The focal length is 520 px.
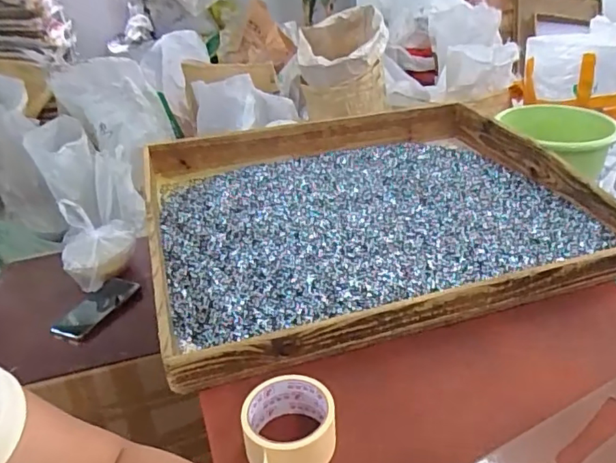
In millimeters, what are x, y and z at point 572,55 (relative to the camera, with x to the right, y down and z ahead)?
(946, -629, 1810)

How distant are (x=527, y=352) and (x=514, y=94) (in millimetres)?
1667

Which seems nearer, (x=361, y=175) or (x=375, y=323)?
(x=375, y=323)

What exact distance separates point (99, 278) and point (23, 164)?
1128mm

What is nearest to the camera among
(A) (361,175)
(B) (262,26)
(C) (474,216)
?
(C) (474,216)

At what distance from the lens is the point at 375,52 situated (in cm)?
180.1

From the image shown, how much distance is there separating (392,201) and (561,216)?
289 millimetres

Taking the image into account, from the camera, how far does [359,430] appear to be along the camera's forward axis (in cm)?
56.5

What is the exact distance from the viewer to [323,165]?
1101mm

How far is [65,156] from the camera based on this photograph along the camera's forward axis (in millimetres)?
1886

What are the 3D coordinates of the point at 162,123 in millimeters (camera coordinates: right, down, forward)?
(-547, -409, 2000)

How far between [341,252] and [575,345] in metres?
0.348

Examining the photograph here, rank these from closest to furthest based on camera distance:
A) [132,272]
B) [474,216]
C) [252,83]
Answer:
[474,216] → [132,272] → [252,83]

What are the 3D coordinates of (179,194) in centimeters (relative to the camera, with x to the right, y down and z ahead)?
(-24.7, -7.2, 102.0)

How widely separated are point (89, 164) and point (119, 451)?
5.493 ft

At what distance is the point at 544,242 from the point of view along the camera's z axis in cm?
78.4

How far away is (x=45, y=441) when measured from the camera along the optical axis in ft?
1.083

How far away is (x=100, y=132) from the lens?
1.951 meters

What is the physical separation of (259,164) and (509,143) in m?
0.521

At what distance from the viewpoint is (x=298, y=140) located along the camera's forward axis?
111.9 cm

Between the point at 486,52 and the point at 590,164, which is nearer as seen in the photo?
the point at 590,164

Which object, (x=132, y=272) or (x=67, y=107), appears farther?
(x=67, y=107)

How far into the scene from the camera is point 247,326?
66.4cm
